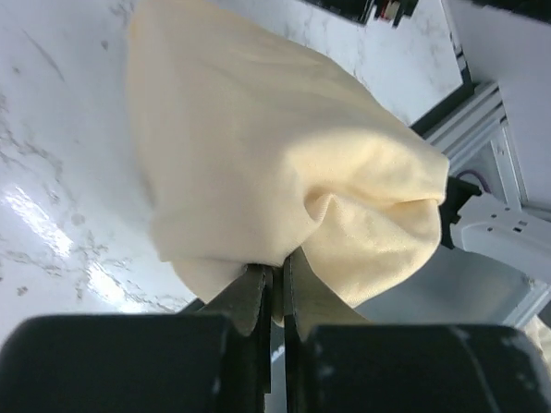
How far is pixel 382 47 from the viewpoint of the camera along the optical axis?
52.0 cm

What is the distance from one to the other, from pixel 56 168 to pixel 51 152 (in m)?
0.017

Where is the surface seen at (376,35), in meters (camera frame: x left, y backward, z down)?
(-0.145, -0.512, -0.246)

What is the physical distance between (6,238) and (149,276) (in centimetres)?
15.1

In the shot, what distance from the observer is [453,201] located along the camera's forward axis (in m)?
0.442

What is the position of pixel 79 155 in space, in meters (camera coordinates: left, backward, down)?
(0.207, -0.385, -0.054)

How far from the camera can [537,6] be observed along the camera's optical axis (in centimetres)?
19.6

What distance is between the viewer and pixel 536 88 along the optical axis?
593 millimetres

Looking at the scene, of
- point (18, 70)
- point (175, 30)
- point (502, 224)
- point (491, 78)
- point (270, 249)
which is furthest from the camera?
point (491, 78)

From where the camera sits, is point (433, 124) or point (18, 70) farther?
point (433, 124)

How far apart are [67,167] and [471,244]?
463mm

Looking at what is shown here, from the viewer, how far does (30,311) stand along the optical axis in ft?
1.300

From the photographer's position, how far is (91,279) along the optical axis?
41.7 cm

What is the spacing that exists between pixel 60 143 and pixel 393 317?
0.576 metres

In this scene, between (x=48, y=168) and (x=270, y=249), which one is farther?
(x=48, y=168)

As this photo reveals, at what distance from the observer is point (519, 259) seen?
0.385 metres

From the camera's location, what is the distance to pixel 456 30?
1.961 feet

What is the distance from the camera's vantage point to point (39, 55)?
0.352 m

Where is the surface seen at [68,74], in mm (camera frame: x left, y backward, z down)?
(208, -365, -134)

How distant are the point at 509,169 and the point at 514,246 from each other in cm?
39.6

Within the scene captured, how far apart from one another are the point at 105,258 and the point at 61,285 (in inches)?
2.08

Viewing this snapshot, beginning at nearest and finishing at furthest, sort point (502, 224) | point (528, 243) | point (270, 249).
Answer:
point (270, 249) < point (528, 243) < point (502, 224)

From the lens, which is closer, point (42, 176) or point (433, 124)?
point (42, 176)
